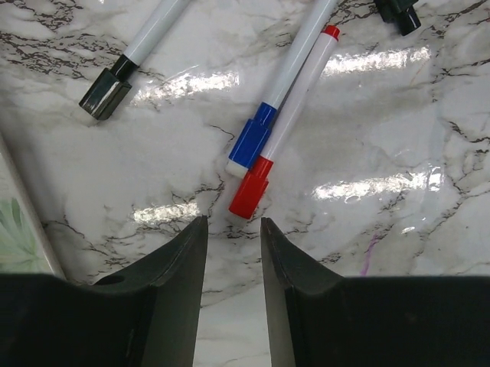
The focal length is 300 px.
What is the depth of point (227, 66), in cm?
15.3
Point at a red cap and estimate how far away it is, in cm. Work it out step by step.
Location: (247, 198)
Edges: (239, 215), (266, 160)
Span in pixels = sqrt((266 - 239)^2 + (215 - 160)^2) = 61 px
Real span: about 3.3 cm
Depth = focal length * real span / span in pixels = 300 * 3.3 / 61 = 16.2 cm
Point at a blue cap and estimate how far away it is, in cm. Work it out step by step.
Location: (256, 133)
Edges: (239, 163), (270, 105)
Span in pixels = sqrt((270 - 239)^2 + (163 - 105)^2) = 66 px
Real span: about 3.3 cm
Depth = focal length * real span / span in pixels = 300 * 3.3 / 66 = 15.0 cm
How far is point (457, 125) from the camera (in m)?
0.16
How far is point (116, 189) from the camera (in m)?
0.17
